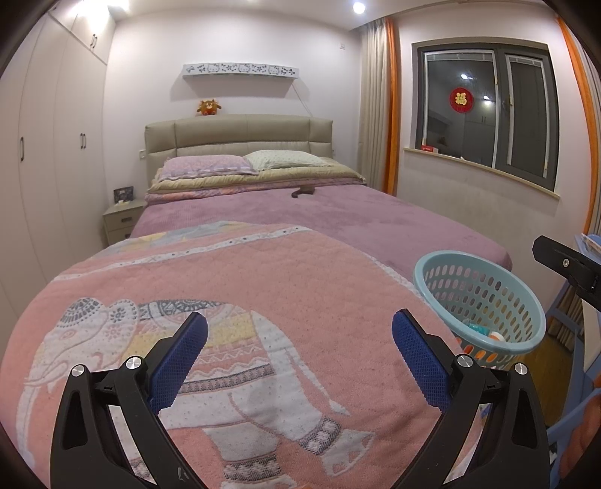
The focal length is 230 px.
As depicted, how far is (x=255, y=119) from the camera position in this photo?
188.4cm

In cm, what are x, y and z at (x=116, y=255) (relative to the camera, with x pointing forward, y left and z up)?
(29.1, 30.3, -1.0)

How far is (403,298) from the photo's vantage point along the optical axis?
0.244 metres

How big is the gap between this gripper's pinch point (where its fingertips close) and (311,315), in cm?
9.5

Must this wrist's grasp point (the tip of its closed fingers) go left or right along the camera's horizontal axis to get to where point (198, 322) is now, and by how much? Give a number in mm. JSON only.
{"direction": "left", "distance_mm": 47}

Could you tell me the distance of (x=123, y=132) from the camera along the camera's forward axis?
1472 mm

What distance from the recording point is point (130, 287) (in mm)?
227

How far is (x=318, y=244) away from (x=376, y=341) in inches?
7.31

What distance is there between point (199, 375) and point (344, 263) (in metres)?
0.222

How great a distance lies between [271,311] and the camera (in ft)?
0.730

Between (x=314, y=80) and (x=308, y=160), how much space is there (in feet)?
3.816

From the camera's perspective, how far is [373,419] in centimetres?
12.6

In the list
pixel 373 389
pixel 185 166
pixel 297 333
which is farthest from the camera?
pixel 185 166

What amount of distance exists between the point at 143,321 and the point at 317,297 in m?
0.188

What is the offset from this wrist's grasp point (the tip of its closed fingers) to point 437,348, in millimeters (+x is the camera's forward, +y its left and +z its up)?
(-59, -52, -3)

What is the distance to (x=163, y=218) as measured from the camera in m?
1.011

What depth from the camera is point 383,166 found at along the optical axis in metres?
2.208

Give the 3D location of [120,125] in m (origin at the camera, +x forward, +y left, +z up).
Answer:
(1.423, 1.692, 1.161)

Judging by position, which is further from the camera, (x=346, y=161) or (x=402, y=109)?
(x=346, y=161)

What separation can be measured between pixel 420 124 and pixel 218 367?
2530 mm

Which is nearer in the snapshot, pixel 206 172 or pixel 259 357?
pixel 259 357

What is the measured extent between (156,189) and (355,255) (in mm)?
1427

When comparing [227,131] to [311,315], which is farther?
[227,131]

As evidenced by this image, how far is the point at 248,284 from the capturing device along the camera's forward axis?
0.842 ft

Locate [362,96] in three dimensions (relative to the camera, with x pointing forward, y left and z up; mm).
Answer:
(2243, -723, 1810)

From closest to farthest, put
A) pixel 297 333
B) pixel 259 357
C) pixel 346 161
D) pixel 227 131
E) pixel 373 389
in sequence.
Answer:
pixel 373 389 < pixel 259 357 < pixel 297 333 < pixel 227 131 < pixel 346 161

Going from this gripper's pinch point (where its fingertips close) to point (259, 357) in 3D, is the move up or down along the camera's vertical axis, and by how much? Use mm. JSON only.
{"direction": "down", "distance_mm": 54}
